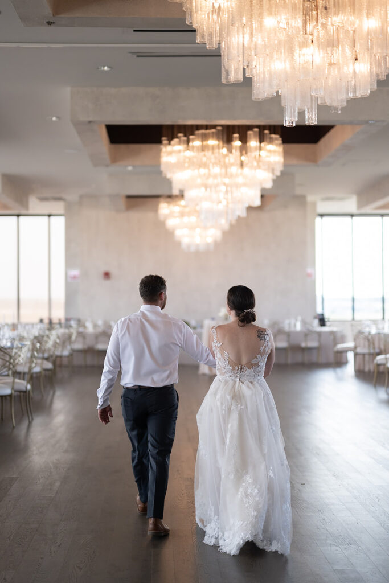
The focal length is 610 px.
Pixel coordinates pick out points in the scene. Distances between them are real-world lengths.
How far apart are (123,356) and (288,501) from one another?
138cm

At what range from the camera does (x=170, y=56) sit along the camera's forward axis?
661cm

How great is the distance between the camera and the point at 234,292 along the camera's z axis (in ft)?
12.9

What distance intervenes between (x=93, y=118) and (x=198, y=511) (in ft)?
17.8

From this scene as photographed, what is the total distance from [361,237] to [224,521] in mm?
19625

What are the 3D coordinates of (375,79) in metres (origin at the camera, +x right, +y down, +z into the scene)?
(1.19, -1.39, 4.04)

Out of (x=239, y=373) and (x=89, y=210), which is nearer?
(x=239, y=373)

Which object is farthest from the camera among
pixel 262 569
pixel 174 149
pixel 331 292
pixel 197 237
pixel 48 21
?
pixel 331 292

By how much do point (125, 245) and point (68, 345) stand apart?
487 centimetres

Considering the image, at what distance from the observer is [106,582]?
3387 mm

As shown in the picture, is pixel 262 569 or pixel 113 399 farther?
pixel 113 399

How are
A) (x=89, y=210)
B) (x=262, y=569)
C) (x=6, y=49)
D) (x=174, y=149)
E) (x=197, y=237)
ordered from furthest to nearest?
(x=89, y=210) > (x=197, y=237) > (x=174, y=149) > (x=6, y=49) > (x=262, y=569)

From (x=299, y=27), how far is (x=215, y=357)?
211cm

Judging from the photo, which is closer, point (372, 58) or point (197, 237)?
point (372, 58)

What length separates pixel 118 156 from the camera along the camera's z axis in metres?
11.5

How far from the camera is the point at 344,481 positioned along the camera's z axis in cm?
530

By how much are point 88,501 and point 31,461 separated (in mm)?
1431

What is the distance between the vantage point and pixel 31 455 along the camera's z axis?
6242mm

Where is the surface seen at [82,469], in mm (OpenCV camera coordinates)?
(-1048, 1671, 5750)

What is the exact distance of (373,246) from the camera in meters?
22.1

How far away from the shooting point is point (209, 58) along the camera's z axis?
263 inches

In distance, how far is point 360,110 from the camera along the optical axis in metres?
7.95

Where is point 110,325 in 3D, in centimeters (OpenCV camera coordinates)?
(-222, 91, 1616)
